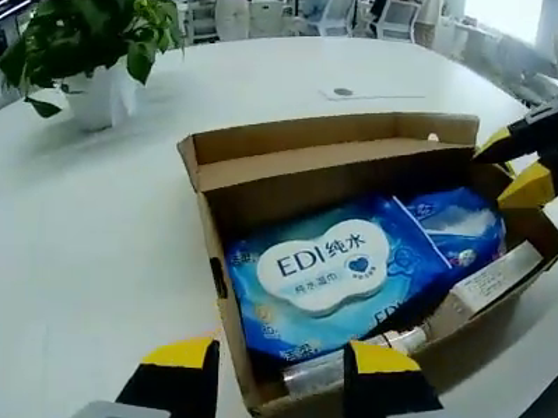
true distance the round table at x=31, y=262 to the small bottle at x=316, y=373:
34.0 centimetres.
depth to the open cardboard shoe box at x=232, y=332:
14.3 centimetres.
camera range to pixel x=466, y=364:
19.0 centimetres.
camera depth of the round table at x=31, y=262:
26.0 centimetres.
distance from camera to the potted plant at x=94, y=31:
31.1 centimetres.
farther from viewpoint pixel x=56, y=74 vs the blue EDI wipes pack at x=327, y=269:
Pixel x=56, y=74.
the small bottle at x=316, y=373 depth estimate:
17.2 centimetres.
